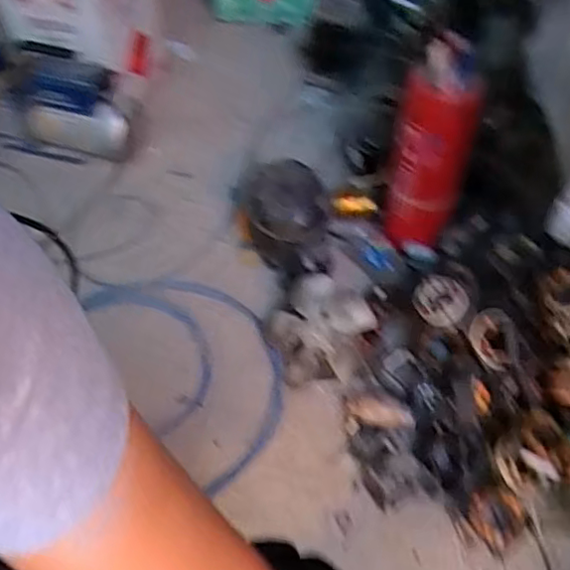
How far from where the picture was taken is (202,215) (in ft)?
4.145

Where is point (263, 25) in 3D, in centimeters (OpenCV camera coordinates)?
(-6.2, -75.1, 171.3)

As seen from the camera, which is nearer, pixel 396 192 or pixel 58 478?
pixel 58 478

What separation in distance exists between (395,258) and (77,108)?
0.745 m

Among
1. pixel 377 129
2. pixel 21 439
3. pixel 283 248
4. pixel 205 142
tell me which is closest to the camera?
pixel 21 439

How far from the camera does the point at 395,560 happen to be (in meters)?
0.817

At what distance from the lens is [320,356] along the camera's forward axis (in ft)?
3.107

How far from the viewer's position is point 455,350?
3.092 feet

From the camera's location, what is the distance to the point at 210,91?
1470 millimetres

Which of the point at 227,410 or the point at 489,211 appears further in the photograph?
the point at 489,211

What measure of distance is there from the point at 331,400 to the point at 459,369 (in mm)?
212

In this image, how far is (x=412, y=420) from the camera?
3.022ft

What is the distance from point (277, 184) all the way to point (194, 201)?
29.0 cm

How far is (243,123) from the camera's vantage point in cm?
143.5

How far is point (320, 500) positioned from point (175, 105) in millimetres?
994

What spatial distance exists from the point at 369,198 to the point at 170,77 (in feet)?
1.972

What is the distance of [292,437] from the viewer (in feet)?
3.016

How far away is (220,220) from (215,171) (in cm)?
15.5

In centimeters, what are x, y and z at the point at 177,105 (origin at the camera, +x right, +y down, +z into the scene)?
(-26.2, -43.6, 143.9)

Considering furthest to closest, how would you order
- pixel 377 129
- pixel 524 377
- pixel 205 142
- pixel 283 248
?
pixel 205 142 → pixel 377 129 → pixel 283 248 → pixel 524 377

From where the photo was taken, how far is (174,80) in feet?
4.781

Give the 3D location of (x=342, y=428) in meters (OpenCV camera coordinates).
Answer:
(0.090, 0.225, 0.930)
